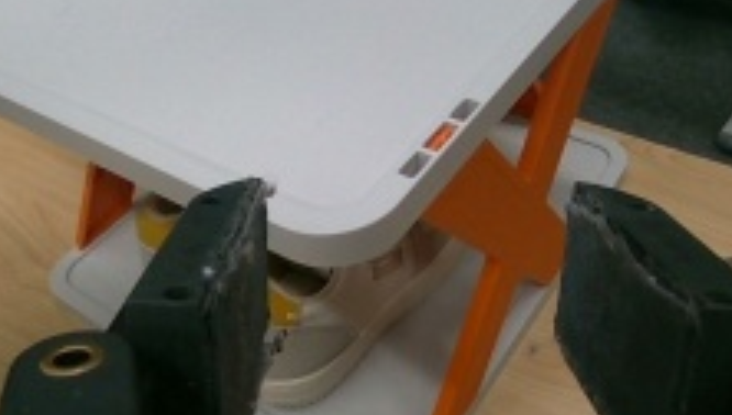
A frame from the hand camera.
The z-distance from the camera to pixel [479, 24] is 24 cm.
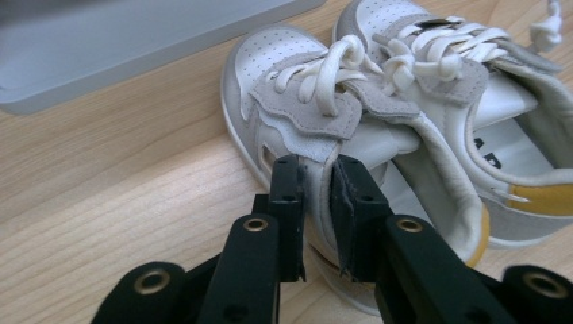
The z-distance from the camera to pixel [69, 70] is 18 cm.
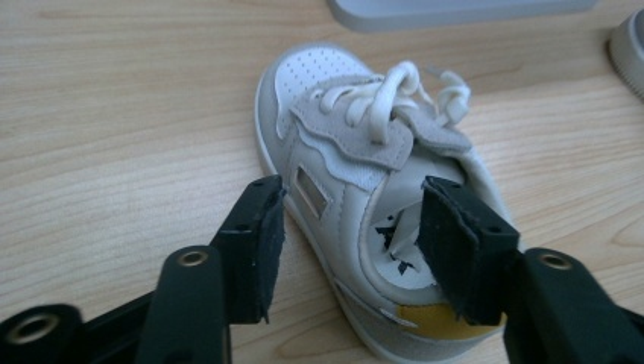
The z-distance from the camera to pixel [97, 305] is 14 cm.
